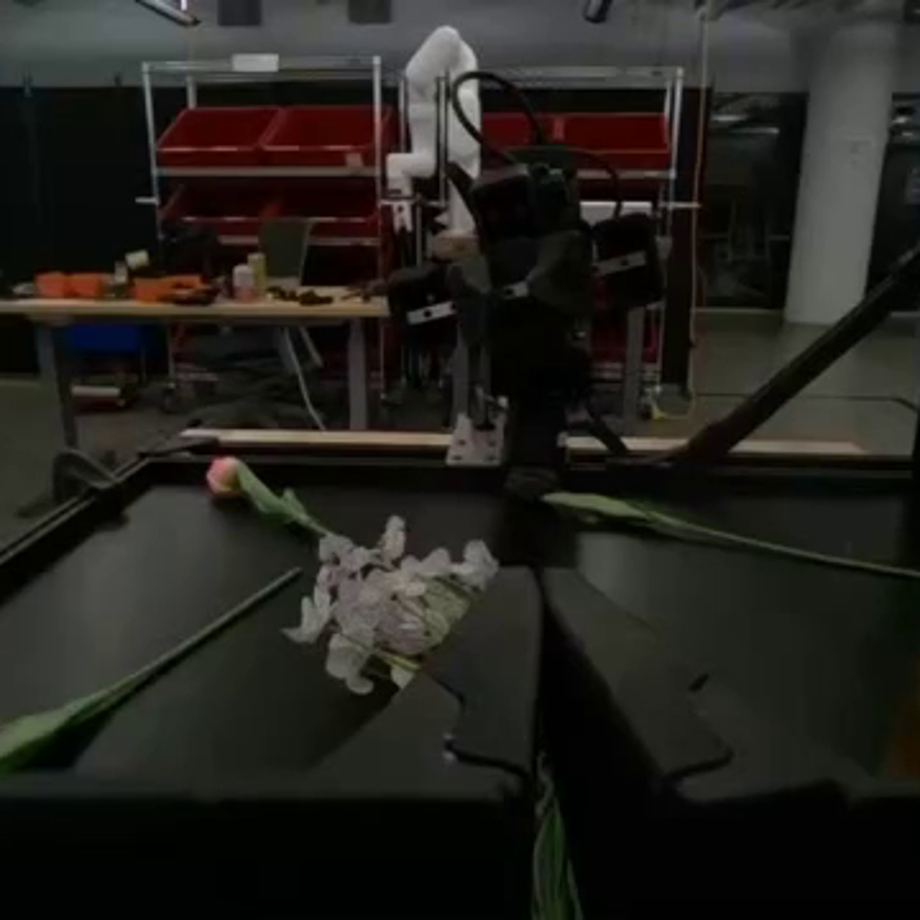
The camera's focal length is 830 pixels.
Input: Which way should the end effector shift to line up with the white-lilac spray at (389, 601), left or right?
Output: Left
Input: What's the remaining forward stroke to the white-lilac spray at (389, 601)?
Output: 29.5 cm
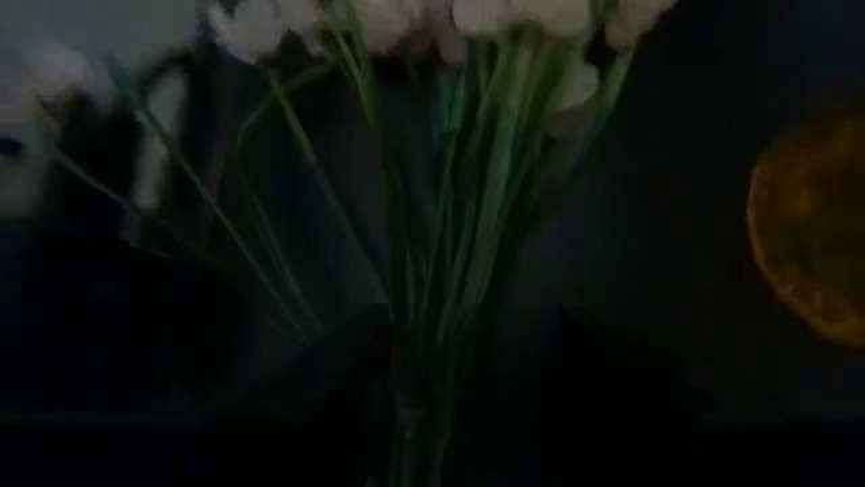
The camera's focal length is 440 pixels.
Input: Which way should the end effector shift to line up with the green stems at (422, 392), left or right?
Output: Left
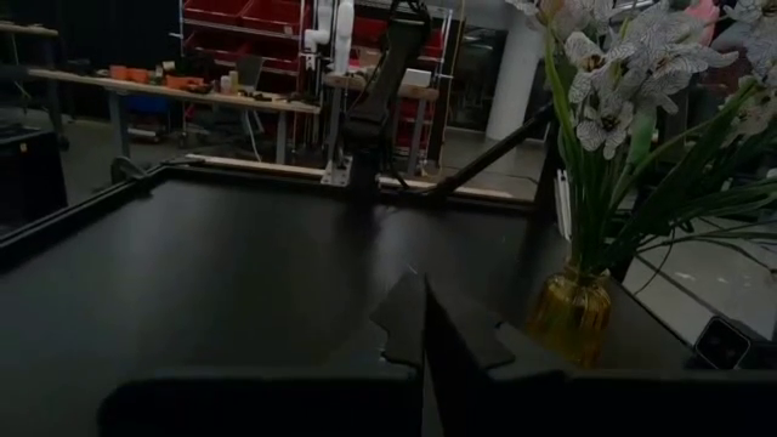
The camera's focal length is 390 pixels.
Input: Which way should the end effector shift to line up with the yellow vase at (571, 318), left or right?
Output: Right
